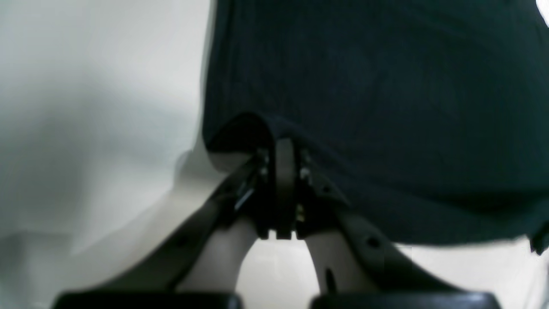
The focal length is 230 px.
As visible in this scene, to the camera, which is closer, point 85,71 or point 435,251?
point 85,71

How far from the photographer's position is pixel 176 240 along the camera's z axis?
0.06 meters

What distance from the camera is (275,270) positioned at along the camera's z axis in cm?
19.5

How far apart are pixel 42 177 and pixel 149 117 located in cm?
7.7

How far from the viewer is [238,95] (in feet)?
0.61

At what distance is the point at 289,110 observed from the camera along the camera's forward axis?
20.1 centimetres

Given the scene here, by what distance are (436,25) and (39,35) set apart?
0.37m

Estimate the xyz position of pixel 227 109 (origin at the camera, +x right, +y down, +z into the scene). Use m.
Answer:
(-0.041, -0.038, 0.185)

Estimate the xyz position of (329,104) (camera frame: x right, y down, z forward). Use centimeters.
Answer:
(4.6, -4.7, 21.2)

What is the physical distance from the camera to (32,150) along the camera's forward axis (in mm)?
150

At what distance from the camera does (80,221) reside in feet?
0.51

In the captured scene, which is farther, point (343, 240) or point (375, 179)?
point (375, 179)

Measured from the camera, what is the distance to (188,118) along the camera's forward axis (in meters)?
0.18

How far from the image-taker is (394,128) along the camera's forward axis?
0.745 ft

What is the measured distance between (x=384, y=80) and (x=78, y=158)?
0.27 metres

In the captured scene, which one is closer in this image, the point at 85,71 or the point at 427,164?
the point at 85,71

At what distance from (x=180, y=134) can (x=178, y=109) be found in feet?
0.07

